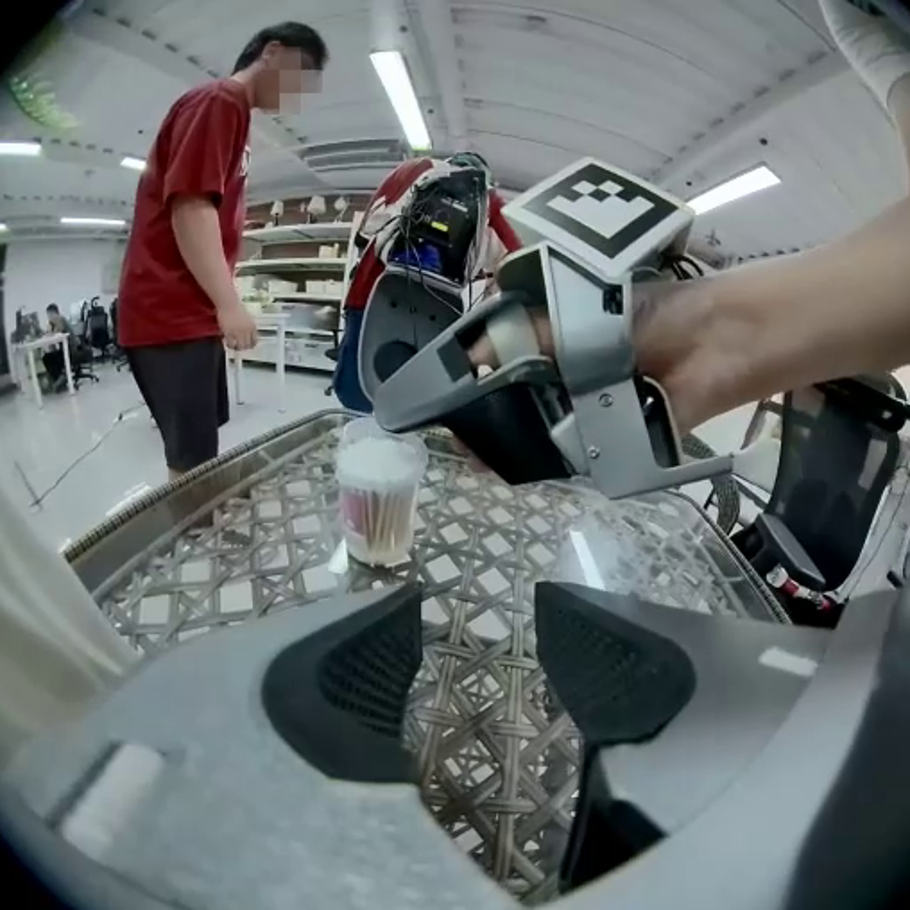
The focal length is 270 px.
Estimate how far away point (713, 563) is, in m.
0.258
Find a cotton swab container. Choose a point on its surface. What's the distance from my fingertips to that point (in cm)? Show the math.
Where the fingertips would meet: at (501, 578), depth ≈ 11.0 cm
Cotton swab container: at (380, 466), depth ≈ 16.5 cm
Forward = object depth - fingertip depth = 16.5 - 11.0 = 5.5 cm
Right of the fingertips ≈ -7.3 cm
Down from the fingertips ≈ -4.6 cm
Total distance = √(forward² + right² + down²) = √(5.5² + (-7.3)² + (-4.6)²) = 10.2 cm
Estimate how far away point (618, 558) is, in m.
0.255
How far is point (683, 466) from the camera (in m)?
0.119
